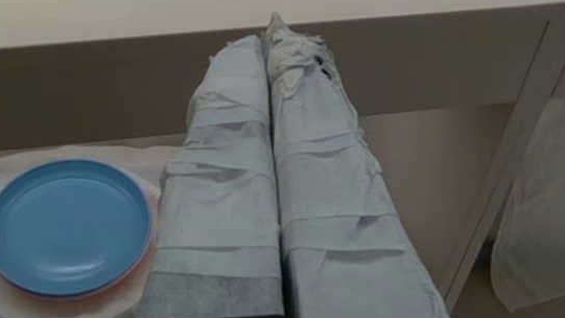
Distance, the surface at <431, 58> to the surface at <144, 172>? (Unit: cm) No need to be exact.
50
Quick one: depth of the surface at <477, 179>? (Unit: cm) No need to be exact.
65
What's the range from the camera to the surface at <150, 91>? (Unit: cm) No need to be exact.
45
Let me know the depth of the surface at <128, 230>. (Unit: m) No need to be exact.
0.81
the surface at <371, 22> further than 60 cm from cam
no
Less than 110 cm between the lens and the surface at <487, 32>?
yes
